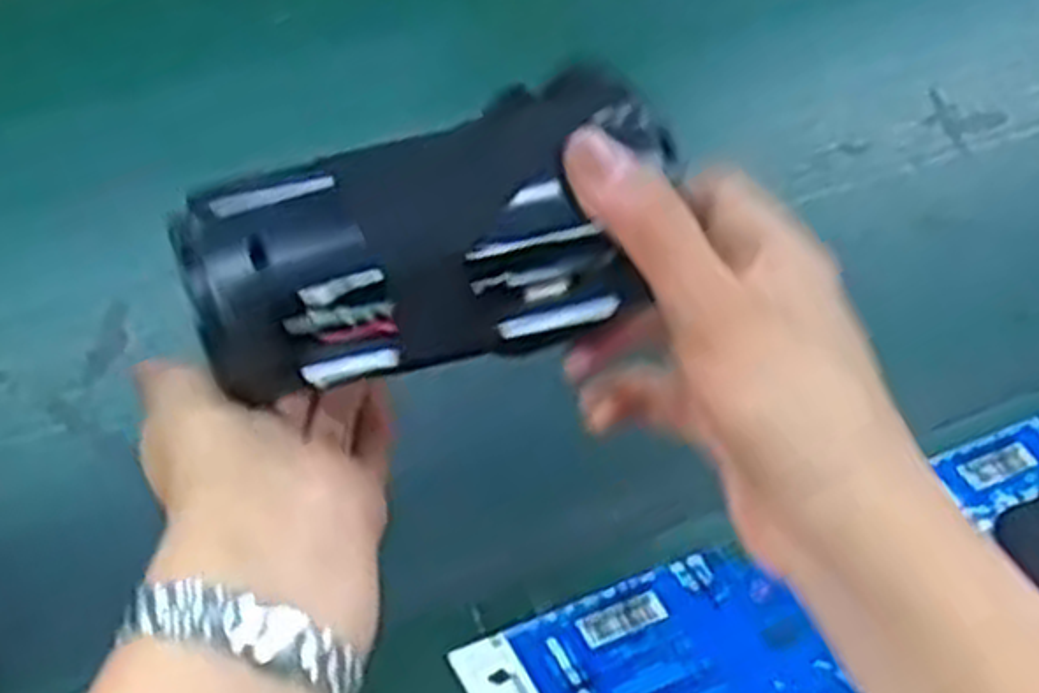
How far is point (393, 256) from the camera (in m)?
0.352
